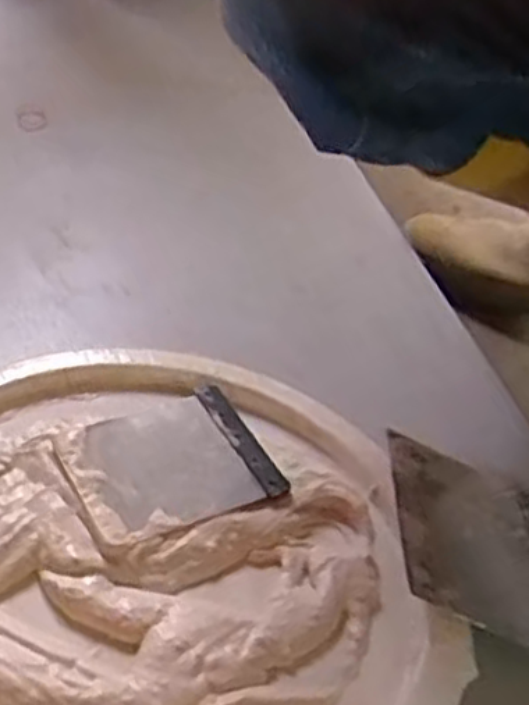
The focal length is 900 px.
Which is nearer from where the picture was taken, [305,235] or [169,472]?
[169,472]

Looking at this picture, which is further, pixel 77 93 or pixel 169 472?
pixel 77 93

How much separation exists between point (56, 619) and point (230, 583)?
8.5 centimetres

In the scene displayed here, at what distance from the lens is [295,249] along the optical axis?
0.709 metres

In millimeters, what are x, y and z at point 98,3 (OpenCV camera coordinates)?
(-196, -411, 1045)

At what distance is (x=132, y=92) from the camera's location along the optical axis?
35.18 inches

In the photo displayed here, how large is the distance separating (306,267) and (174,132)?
23.7cm

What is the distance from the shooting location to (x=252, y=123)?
88.7cm

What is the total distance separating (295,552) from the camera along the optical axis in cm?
46.0

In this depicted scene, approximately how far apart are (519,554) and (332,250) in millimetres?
296

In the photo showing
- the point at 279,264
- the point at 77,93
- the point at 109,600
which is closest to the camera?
the point at 109,600

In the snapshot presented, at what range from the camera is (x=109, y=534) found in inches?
16.99

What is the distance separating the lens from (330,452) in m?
0.516

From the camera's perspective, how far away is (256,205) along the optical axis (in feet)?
2.488

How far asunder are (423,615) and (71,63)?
2.242ft

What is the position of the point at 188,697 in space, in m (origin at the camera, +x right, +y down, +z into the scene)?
(-0.033, 0.146, 0.381)

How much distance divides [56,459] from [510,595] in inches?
9.40

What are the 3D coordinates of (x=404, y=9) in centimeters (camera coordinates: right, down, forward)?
(6.1, -15.3, 41.3)

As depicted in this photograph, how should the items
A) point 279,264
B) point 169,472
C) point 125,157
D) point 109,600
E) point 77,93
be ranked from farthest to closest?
1. point 77,93
2. point 125,157
3. point 279,264
4. point 169,472
5. point 109,600

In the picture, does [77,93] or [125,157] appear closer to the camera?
[125,157]

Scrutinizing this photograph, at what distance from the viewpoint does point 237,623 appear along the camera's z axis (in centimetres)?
41.2

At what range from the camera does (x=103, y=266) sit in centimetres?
64.2

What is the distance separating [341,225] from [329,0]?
34.5 centimetres
